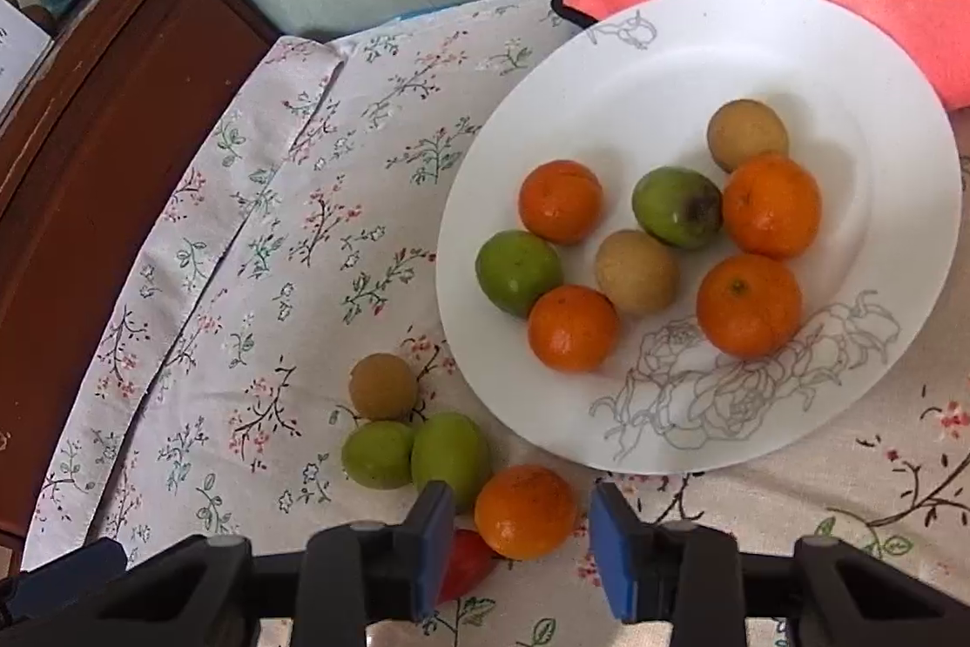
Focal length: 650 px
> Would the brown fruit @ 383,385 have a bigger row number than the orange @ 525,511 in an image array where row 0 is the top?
no
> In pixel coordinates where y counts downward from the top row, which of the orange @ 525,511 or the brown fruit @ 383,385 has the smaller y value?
the brown fruit
